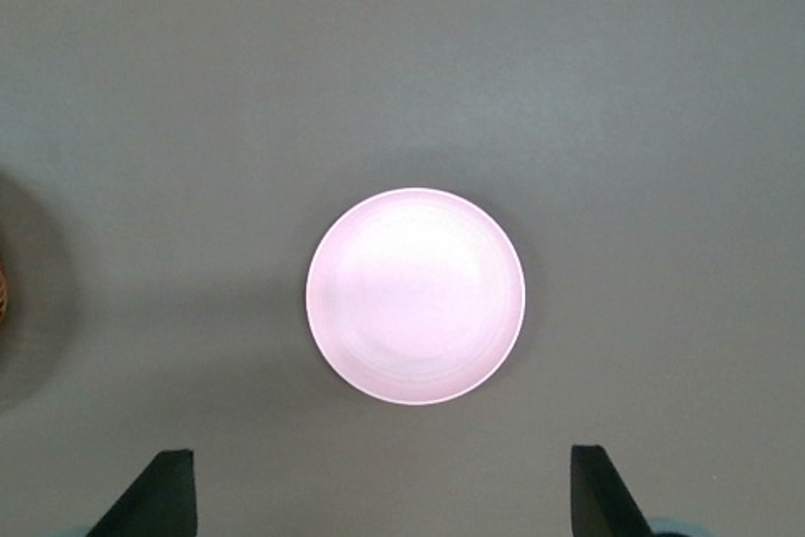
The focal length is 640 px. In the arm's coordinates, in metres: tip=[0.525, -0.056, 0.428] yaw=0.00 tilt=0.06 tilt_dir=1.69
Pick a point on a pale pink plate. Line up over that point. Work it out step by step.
Pale pink plate: at (417, 294)
Going straight down, the gripper lands at: (412, 264)
Offset right in the picture ≈ 0.004 m
Offset up in the picture ≈ -0.028 m
Picture right, in the arm's axes = (cos(yaw), sin(yaw)) = (cos(0.00), sin(0.00)) = (1.000, 0.000)
Picture up, in the arm's axes = (-sin(yaw), cos(yaw)) = (0.000, 1.000)
Move = offset right × picture right + offset up × picture up = 0.004 × (1.000, 0.000) + (-0.028) × (0.000, 1.000) = (0.004, -0.028) m
New position = tip + move = (0.525, -0.056) + (0.004, -0.028) = (0.529, -0.084) m
Length of the move = √(0.004² + (-0.028)²) = 0.028 m
Lined up already (within 0.02 m)? 0.028 ≥ 0.02, so no
